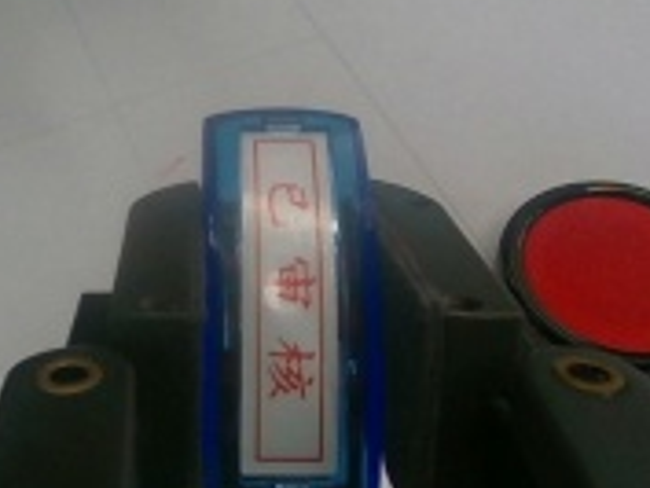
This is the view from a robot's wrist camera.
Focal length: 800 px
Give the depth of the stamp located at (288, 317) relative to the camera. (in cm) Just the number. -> 8.7
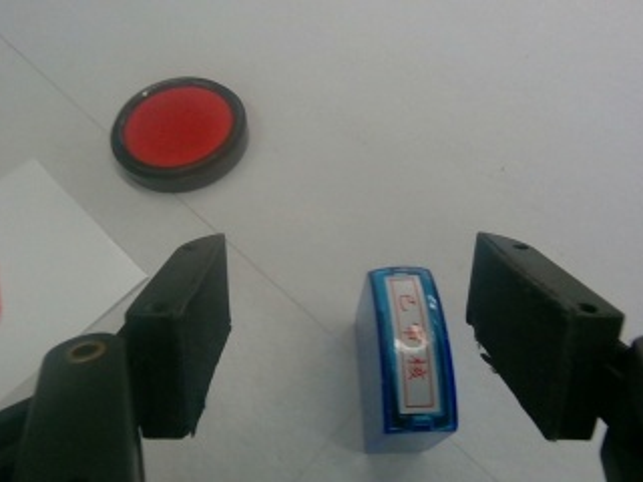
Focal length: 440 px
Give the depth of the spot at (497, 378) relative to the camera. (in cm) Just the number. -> 16.7
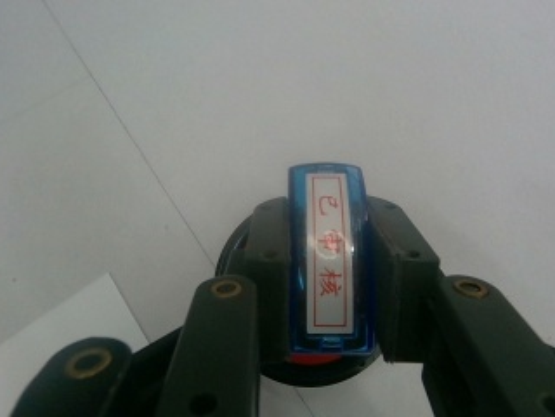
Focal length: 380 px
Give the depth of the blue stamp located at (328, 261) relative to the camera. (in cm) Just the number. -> 8.5
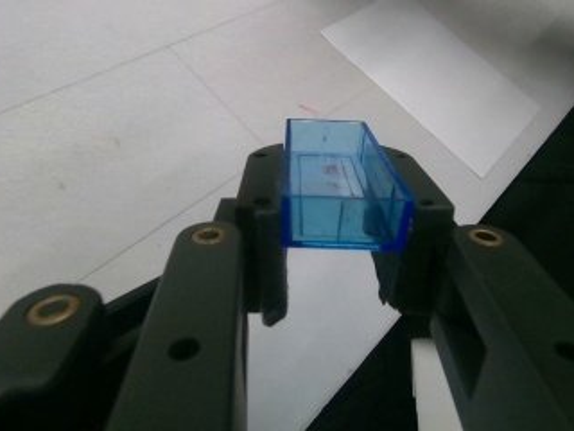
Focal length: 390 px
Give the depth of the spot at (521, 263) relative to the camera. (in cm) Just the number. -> 7.1
